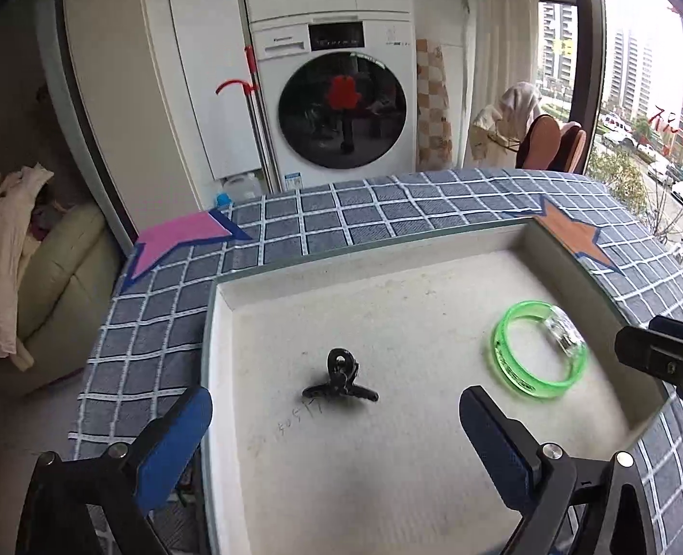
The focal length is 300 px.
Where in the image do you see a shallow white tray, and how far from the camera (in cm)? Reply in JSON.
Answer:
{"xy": [236, 339], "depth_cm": 20.7}

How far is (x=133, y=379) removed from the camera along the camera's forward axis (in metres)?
0.188

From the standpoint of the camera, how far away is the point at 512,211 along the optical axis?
0.309 meters

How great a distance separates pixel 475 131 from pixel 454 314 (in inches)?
34.38

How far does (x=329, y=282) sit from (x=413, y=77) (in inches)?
43.98

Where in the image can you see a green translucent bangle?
(540, 352)

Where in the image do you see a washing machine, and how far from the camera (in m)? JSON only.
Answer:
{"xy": [337, 97], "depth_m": 0.959}

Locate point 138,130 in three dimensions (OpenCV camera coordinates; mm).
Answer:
(-573, -438, 629)

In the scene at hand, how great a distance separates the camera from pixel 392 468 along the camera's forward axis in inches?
5.28

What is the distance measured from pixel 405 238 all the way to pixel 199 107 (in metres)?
1.065

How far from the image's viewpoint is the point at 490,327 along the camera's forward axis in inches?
7.67

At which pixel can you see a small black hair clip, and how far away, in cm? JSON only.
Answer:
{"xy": [340, 380], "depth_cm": 16.0}

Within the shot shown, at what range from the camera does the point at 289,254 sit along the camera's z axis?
0.277m

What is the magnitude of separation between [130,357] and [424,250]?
26.7cm

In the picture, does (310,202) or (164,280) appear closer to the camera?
(164,280)

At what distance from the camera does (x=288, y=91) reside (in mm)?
915

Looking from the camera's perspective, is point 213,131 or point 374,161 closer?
point 213,131

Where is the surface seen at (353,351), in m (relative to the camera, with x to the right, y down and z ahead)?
(0.008, 0.048, 0.192)

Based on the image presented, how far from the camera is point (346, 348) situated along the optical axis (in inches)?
7.65

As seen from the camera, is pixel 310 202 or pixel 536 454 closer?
pixel 536 454

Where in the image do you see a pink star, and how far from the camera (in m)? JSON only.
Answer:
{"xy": [183, 242], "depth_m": 0.317}

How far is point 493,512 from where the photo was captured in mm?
106
